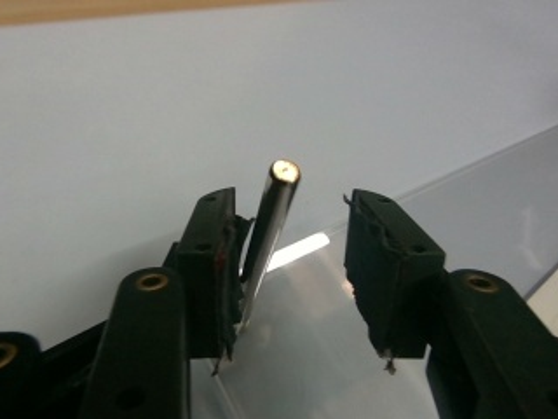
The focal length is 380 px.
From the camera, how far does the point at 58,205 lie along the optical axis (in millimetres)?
128

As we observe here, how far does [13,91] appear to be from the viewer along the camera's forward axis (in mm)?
155

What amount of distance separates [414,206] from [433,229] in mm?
13

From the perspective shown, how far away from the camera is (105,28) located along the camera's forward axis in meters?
0.197

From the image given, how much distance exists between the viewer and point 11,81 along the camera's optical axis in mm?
158

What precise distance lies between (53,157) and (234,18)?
0.491ft

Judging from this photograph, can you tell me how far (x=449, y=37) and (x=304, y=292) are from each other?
0.829 feet

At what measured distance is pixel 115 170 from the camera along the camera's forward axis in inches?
5.65

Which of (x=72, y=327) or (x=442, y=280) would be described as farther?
(x=72, y=327)

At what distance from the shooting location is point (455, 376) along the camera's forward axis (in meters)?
0.063

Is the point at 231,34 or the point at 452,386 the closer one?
the point at 452,386

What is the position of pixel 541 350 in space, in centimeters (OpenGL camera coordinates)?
(3.7, -2.0, -5.6)

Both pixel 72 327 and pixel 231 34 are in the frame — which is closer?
pixel 72 327

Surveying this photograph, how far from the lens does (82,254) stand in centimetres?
12.0

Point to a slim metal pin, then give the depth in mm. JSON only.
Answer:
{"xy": [269, 229], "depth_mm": 88}

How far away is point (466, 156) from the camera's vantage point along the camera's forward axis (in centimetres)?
20.4

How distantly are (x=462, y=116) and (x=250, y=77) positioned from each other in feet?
0.416

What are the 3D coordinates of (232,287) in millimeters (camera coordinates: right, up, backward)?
(-10, -17, -84)
